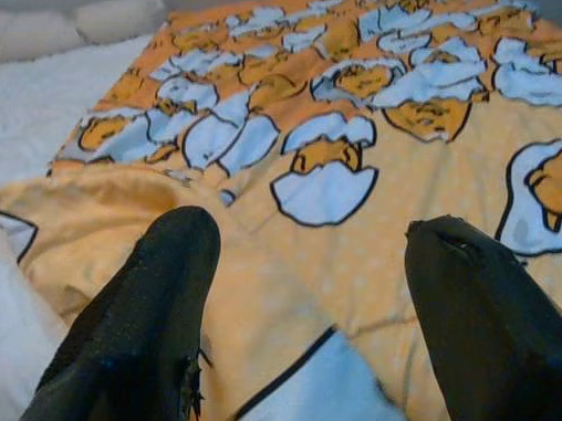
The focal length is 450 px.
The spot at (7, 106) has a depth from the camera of 101 centimetres.
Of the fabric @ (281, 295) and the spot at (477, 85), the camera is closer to the fabric @ (281, 295).
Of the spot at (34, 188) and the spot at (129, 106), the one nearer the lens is the spot at (34, 188).
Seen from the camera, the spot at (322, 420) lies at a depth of 32 centimetres.
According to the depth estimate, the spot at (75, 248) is 48 centimetres from the camera.
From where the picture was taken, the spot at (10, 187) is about 53 centimetres away.
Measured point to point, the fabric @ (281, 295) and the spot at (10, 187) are 37 centimetres apart.
